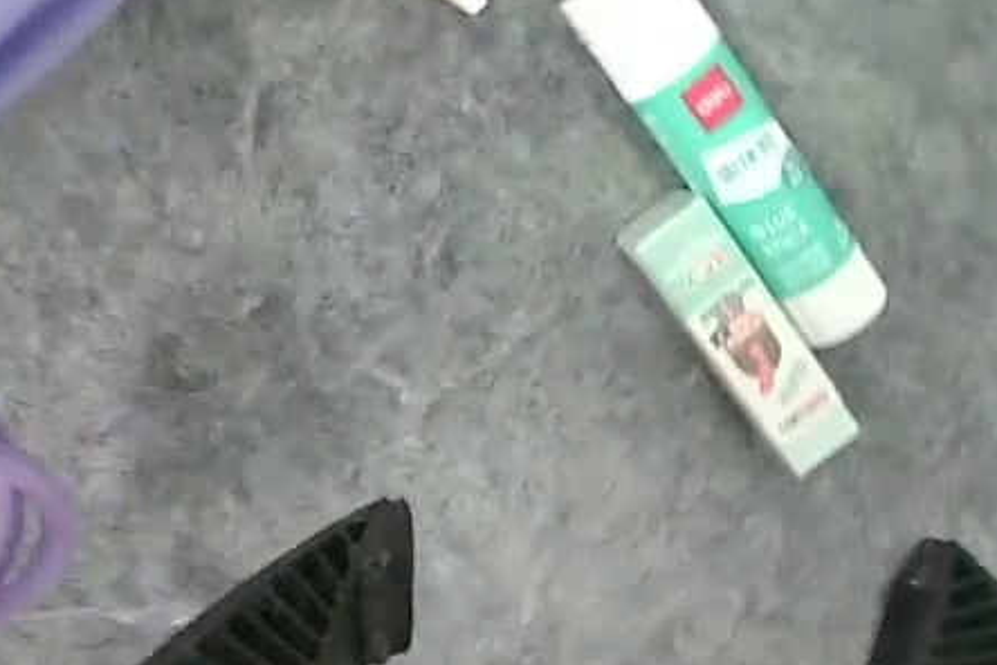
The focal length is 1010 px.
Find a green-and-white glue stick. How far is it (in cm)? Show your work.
Pixel: (728, 133)
Opposite edges: (683, 180), (775, 117)
Apparent size = sqrt((775 - 683)^2 + (180 - 117)^2) = 112 px
Physical size: about 1.9 cm
Distance = focal length * physical size / apparent size = 1010 * 1.9 / 112 = 17.1 cm
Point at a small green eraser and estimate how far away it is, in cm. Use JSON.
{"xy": [739, 331], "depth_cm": 18.9}
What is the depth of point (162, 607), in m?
0.201
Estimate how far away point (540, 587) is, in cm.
21.3
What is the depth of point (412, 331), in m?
0.195
